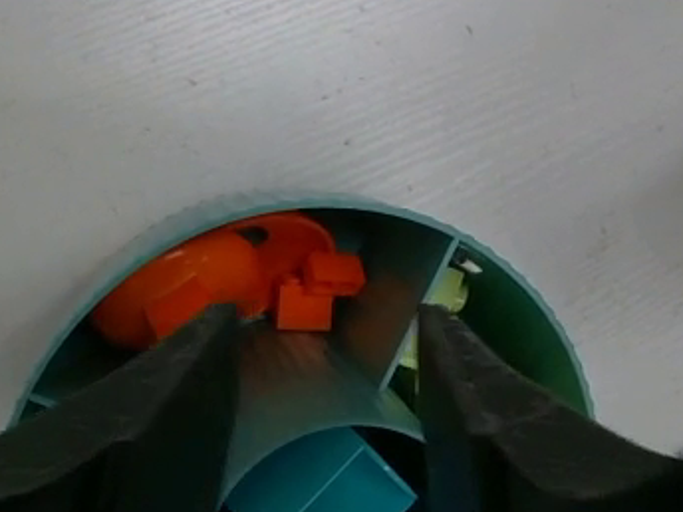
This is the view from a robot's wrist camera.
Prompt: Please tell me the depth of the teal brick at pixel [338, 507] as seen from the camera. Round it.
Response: Around 7 in.

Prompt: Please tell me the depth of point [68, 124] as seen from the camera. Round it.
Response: Around 10 in.

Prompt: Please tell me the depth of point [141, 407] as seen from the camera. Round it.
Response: Around 4 in.

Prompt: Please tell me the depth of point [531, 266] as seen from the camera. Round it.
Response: Around 12 in.

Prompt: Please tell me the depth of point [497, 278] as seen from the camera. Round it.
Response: Around 8 in.

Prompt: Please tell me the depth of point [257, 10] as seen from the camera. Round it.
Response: Around 10 in.

